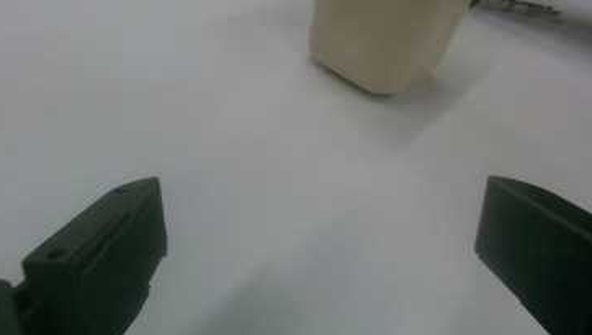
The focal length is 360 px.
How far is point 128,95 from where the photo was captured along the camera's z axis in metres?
0.210

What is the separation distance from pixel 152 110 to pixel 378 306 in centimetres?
15.9

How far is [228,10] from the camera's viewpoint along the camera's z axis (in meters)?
0.304

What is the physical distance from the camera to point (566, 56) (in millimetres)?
336

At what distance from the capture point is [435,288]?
15.4cm

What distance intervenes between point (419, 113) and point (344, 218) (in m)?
0.108

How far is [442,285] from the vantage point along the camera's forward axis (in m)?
0.155

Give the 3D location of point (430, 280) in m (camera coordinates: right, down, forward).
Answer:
(0.059, 0.049, 0.156)

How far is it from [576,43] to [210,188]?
1.300 feet

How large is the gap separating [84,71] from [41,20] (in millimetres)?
78

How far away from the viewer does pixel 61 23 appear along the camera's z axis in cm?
25.5

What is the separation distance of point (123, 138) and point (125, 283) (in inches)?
5.40

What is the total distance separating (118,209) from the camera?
0.071m

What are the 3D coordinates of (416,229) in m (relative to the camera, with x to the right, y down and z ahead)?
(0.058, 0.030, 0.174)

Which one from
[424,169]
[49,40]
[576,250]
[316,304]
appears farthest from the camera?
[49,40]

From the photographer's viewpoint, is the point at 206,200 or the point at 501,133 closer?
the point at 206,200

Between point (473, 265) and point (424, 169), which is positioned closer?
point (473, 265)

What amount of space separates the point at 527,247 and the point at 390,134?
0.146 m

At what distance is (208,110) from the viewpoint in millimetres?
211

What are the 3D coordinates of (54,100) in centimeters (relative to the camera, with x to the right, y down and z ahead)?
(-13.8, -3.8, 19.8)

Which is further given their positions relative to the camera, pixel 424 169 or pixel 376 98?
pixel 376 98

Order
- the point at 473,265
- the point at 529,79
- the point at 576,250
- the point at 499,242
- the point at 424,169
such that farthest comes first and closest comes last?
the point at 529,79 > the point at 424,169 > the point at 473,265 > the point at 499,242 > the point at 576,250

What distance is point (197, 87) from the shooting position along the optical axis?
0.735 ft
